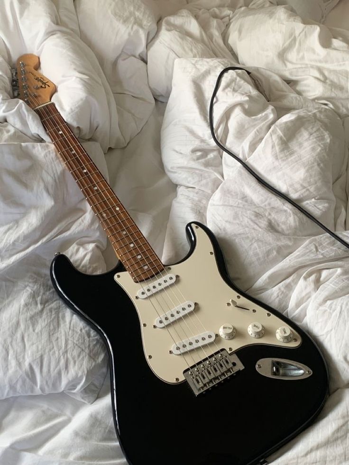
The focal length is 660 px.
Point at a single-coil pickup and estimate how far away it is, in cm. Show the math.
Location: (193, 342)
Opposite edges: (171, 351), (215, 334)
Span in the image = sqrt((215 - 171)^2 + (351 - 334)^2) = 47 px
True span: about 8.4 cm
Distance from the camera = focal length * true span / span in the image = 660 * 8.4 / 47 = 118.0 cm
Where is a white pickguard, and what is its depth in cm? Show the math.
Location: (204, 315)
Opposite edges: (137, 309), (299, 335)
Span in the image = sqrt((299 - 137)^2 + (335 - 309)^2) = 164 px
True span: about 30.6 cm
Distance from the camera = focal length * true span / span in the image = 660 * 30.6 / 164 = 123.1 cm
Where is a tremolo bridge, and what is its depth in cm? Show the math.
Location: (212, 371)
Opposite edges: (188, 383), (238, 358)
Span in the image = sqrt((238 - 188)^2 + (383 - 358)^2) = 56 px
True span: about 9.8 cm
Distance from the camera = focal length * true span / span in the image = 660 * 9.8 / 56 = 115.5 cm
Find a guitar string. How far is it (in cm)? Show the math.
Location: (167, 295)
Opposite edges: (31, 95), (205, 355)
Span in the image = sqrt((205 - 31)^2 + (355 - 95)^2) = 313 px
True span: about 57.4 cm
Distance from the camera = focal length * true span / span in the image = 660 * 57.4 / 313 = 121.0 cm
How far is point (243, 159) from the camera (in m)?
1.41
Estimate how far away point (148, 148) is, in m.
1.61
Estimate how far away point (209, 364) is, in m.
1.16
